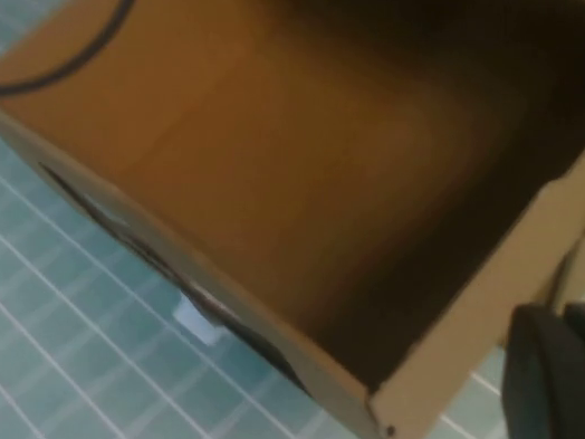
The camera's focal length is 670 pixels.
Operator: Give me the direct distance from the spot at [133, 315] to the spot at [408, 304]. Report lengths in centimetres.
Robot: 23.7
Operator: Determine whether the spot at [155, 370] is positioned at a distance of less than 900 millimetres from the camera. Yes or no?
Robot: Yes
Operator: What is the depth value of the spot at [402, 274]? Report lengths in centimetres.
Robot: 42.1
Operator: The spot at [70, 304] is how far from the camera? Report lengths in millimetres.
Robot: 553
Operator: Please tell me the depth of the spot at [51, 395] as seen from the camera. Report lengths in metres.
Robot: 0.504
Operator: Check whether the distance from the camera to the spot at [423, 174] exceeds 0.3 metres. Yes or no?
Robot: Yes
